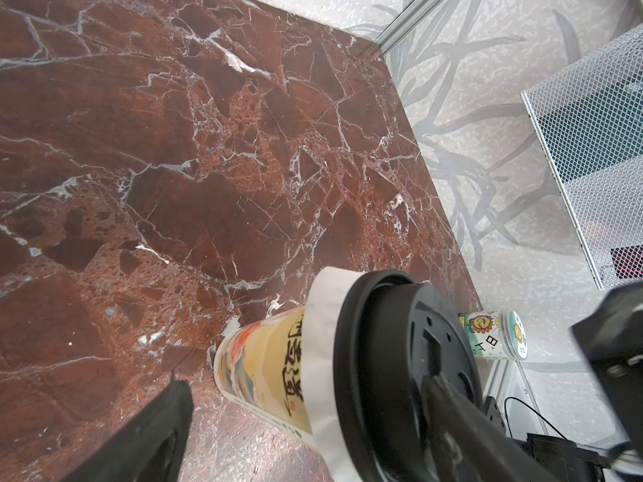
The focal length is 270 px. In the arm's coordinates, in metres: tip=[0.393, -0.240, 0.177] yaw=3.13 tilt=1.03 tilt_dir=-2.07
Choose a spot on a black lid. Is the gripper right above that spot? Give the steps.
Black lid: at (381, 375)
Spot straight below the gripper: (306, 393)
Offset right in the image ≈ 0.014 m
Offset up in the image ≈ 0.005 m
Image right, in the arm's axes = (cos(yaw), sin(yaw)) = (cos(3.13), sin(3.13)) = (-1.000, 0.012)
Image up, in the arm's axes = (-sin(yaw), cos(yaw)) = (-0.012, -1.000)
Move = offset right × image right + offset up × image up = 0.014 × (-1.000, 0.012) + 0.005 × (-0.012, -1.000) = (-0.014, -0.005) m
Goal = tip + move = (0.393, -0.240) + (-0.014, -0.005) = (0.379, -0.245) m
Length of the move = √((-0.014)² + (-0.005)²) = 0.015 m
Lined up (within 0.02 m)? 0.015 < 0.02, so yes
